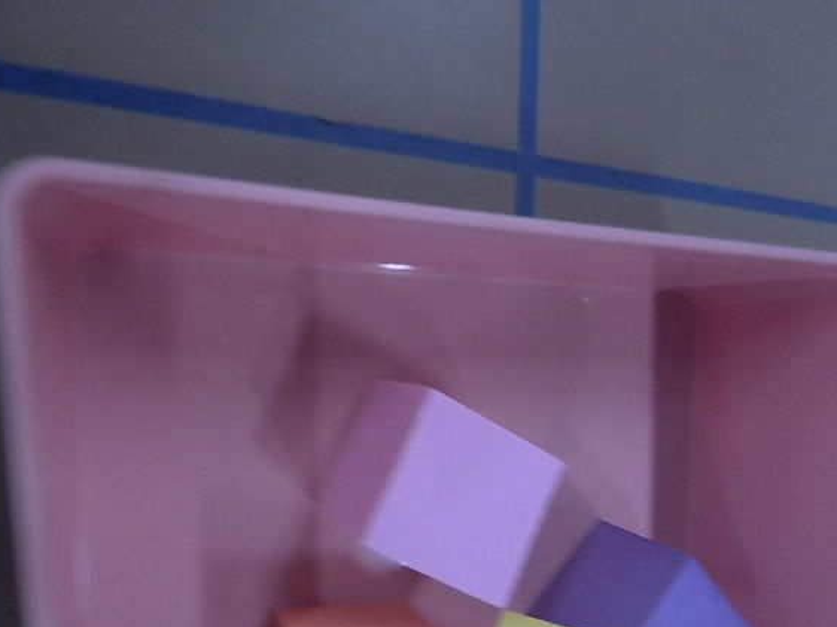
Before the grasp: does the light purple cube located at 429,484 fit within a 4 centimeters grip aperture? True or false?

False.

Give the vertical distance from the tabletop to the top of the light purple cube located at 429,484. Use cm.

Measured up from the tabletop, the highest point of the light purple cube located at 429,484 is at 6.4 centimeters.

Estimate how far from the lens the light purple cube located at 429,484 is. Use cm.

From the lens, the light purple cube located at 429,484 is about 24.9 centimeters away.

